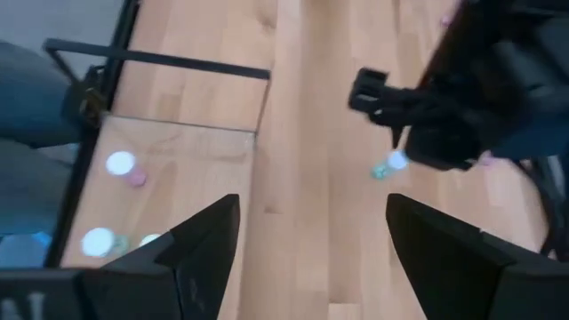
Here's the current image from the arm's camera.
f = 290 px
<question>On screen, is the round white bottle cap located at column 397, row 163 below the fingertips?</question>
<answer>No.</answer>
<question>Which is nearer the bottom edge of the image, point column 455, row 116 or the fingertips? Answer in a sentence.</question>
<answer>The fingertips are closer to the bottom edge than point column 455, row 116.</answer>
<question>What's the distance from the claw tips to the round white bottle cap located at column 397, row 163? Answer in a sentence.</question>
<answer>The gap between the jaw tips and the round white bottle cap located at column 397, row 163 is about 0.332 metres.</answer>
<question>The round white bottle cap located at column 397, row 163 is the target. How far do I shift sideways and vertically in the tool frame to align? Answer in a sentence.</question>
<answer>To line the gripper up with the round white bottle cap located at column 397, row 163 in its own frame, it should move 0.147 metres right and 0.092 metres down.</answer>
